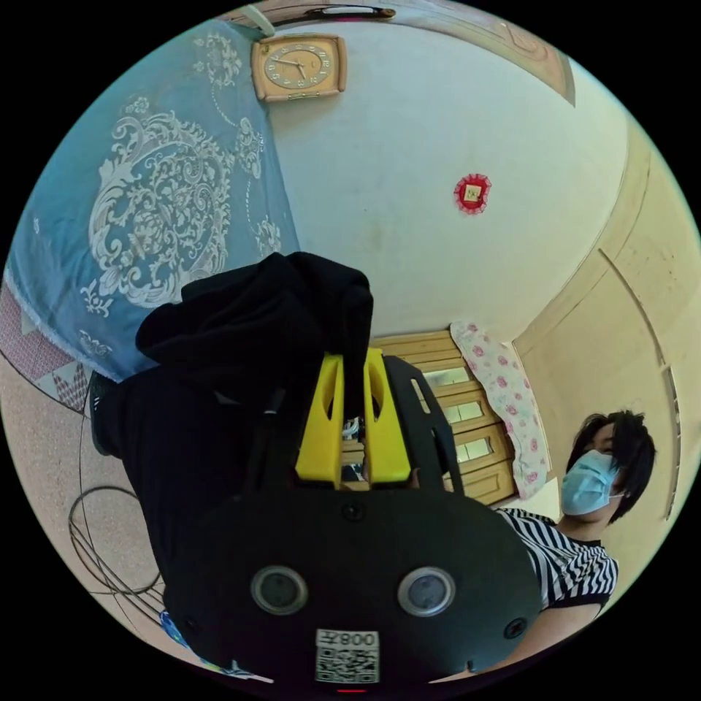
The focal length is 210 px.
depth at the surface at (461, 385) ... 216 cm
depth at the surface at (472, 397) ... 209 cm
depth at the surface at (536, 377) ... 237 cm
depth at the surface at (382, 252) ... 147 cm
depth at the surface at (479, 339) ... 232 cm
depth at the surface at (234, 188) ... 45 cm
